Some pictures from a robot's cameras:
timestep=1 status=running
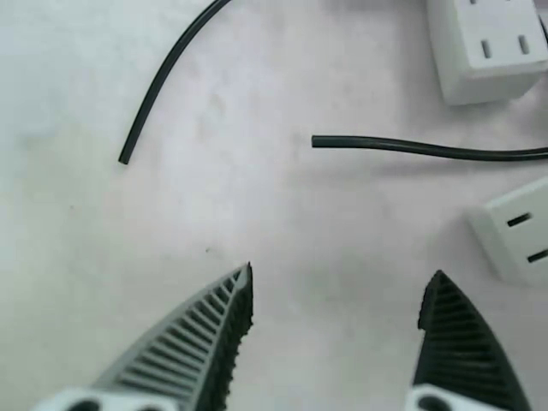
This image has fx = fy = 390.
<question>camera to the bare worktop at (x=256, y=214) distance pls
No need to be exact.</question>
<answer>0.14 m</answer>
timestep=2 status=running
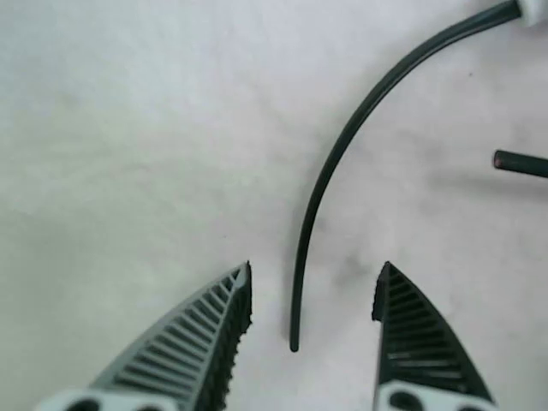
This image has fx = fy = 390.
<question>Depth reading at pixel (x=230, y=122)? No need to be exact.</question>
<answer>0.12 m</answer>
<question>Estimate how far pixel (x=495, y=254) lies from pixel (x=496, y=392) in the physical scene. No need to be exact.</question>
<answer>0.05 m</answer>
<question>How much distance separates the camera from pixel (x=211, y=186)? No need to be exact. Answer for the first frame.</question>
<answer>0.15 m</answer>
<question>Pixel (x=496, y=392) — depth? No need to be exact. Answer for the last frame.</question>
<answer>0.14 m</answer>
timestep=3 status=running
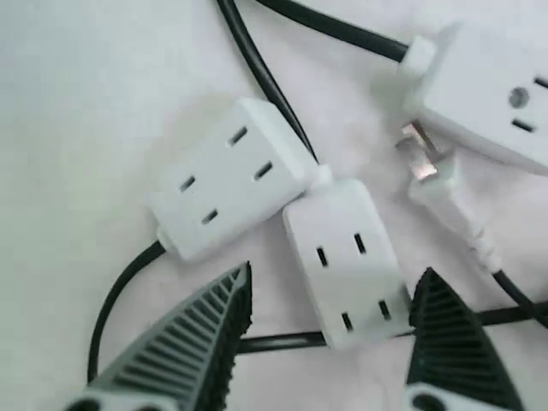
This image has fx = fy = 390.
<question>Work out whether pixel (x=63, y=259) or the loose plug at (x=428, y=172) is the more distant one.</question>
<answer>Pixel (x=63, y=259)</answer>
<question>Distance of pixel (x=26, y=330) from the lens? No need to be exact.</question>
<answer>0.15 m</answer>
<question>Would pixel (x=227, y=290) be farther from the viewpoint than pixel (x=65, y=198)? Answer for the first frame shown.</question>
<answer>Nope</answer>
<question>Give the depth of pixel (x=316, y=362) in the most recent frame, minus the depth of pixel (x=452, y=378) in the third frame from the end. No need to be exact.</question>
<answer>0.06 m</answer>
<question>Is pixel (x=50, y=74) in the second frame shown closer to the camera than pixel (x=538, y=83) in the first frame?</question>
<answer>Yep</answer>
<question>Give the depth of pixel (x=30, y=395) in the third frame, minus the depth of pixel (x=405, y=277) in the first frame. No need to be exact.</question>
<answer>0.02 m</answer>
